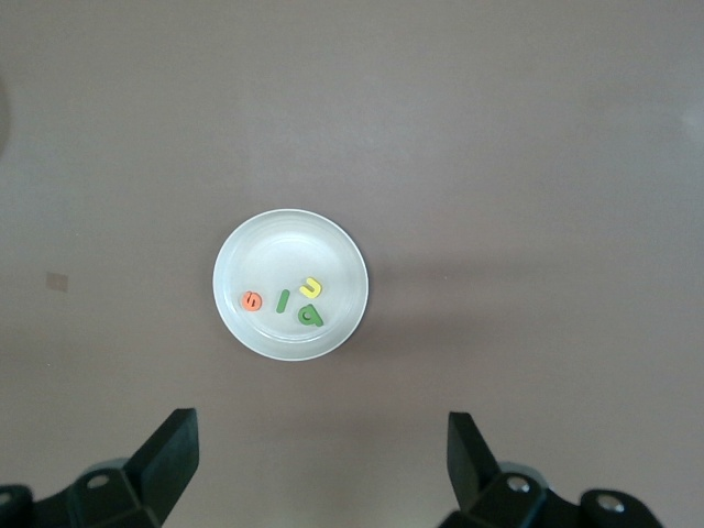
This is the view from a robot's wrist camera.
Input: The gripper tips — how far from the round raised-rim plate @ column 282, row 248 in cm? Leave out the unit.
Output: 41.0
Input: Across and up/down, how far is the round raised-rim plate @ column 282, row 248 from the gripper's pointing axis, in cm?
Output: left by 8.0 / up by 3.7
